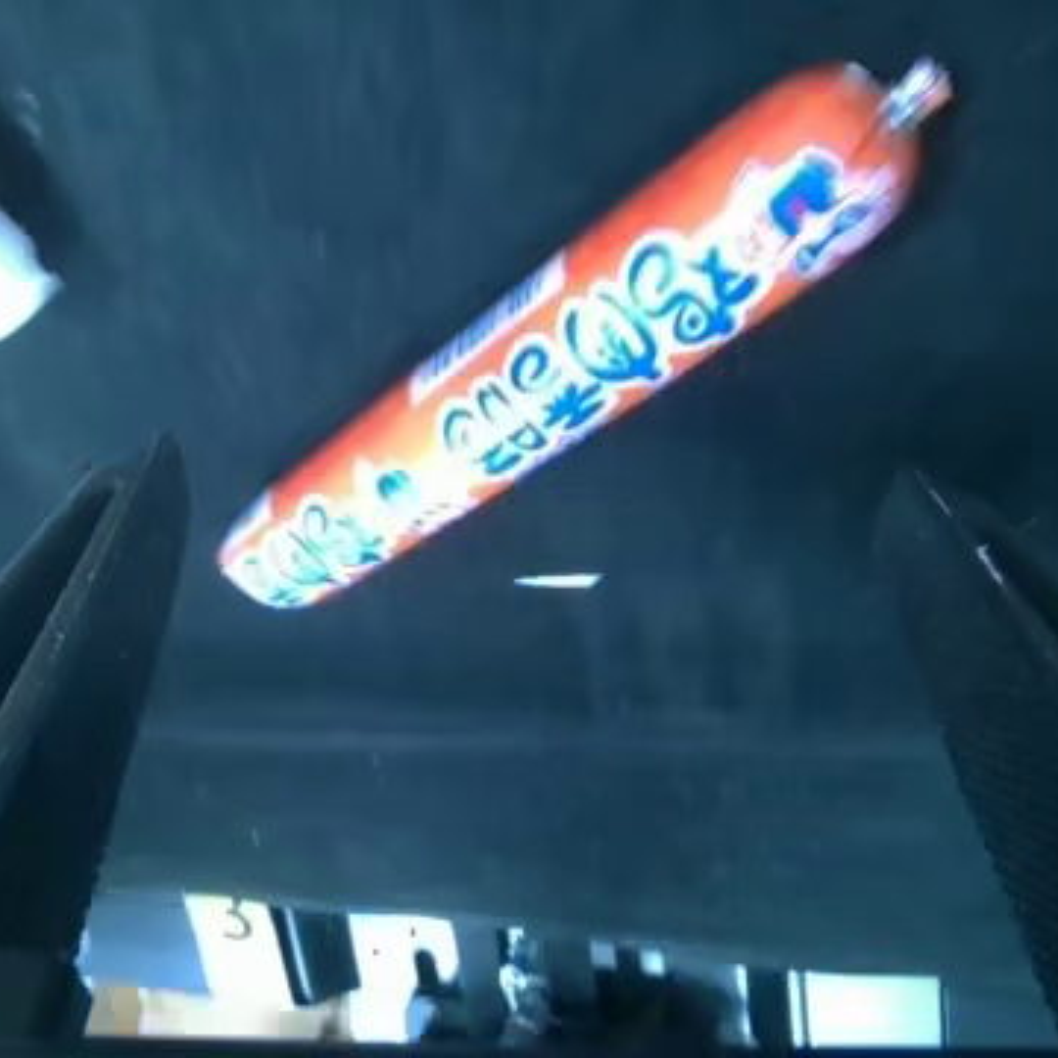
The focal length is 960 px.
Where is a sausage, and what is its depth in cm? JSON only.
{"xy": [777, 195], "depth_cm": 13.3}
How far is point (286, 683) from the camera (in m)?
0.29
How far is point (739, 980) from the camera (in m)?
0.35
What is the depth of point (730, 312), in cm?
14.6
